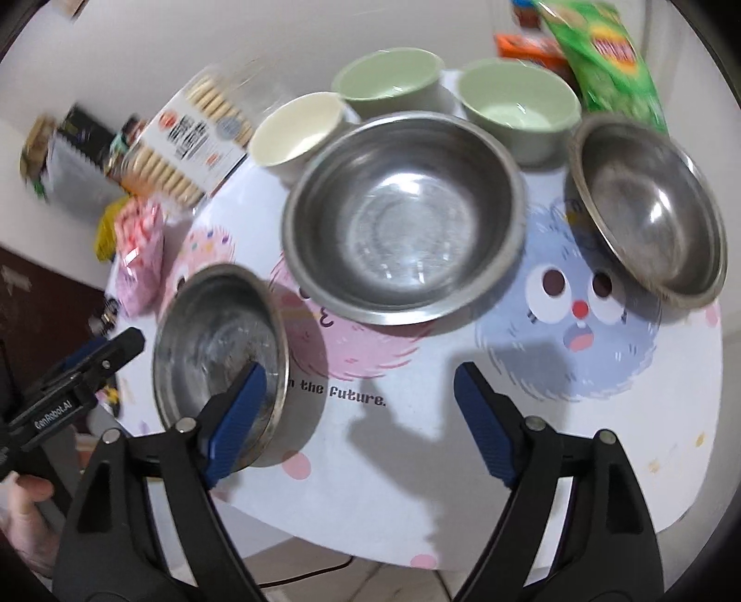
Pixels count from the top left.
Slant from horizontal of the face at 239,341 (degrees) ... 4°
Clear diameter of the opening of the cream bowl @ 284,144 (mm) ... 105 millimeters
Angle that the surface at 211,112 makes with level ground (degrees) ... 73°
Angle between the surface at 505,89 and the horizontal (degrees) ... 79°
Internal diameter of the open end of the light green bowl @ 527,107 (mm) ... 107 millimeters
